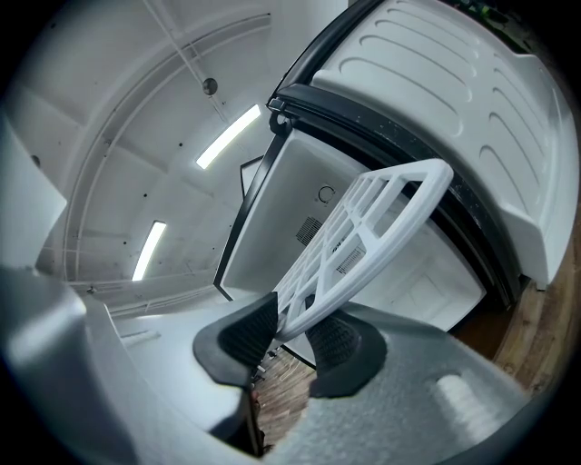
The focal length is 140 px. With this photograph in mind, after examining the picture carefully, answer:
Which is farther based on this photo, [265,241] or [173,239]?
[173,239]

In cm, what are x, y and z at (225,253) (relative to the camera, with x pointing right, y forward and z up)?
(-13.8, 27.3, -5.7)

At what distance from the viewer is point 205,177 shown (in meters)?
2.516

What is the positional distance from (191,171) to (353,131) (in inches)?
116.58

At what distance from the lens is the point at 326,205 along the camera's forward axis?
37.0cm

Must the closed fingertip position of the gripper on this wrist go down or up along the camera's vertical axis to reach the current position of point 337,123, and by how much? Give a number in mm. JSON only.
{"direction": "up", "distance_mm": 151}

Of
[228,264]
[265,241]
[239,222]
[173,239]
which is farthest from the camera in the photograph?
[173,239]

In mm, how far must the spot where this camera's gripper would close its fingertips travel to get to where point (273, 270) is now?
351

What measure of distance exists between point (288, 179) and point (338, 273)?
1.025 feet

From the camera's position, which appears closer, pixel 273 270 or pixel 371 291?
pixel 371 291

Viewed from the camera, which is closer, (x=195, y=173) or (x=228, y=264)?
(x=228, y=264)

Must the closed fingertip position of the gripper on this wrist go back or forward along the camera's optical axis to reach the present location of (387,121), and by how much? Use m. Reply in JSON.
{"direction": "back", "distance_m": 0.022}

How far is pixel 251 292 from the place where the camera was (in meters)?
0.333

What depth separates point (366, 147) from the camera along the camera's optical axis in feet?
0.356

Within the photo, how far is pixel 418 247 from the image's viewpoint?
29.1 cm

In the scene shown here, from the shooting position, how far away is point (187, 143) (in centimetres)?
173.9

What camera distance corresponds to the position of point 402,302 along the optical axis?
0.291 metres

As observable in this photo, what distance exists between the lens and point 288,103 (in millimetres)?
119

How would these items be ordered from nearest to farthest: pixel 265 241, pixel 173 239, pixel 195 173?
pixel 265 241 → pixel 195 173 → pixel 173 239

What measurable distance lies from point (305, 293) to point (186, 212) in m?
3.423

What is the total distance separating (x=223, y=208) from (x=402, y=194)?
157.10 inches

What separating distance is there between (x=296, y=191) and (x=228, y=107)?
8.978 feet

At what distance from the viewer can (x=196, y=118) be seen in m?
1.568

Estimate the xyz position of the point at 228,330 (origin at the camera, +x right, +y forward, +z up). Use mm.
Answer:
(-31, 55, -51)

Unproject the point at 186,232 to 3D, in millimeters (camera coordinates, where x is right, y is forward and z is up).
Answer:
(-2551, 2903, -119)

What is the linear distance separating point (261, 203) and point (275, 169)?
0.205 feet

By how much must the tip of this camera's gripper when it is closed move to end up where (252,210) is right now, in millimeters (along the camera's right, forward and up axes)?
(-56, 116, 81)
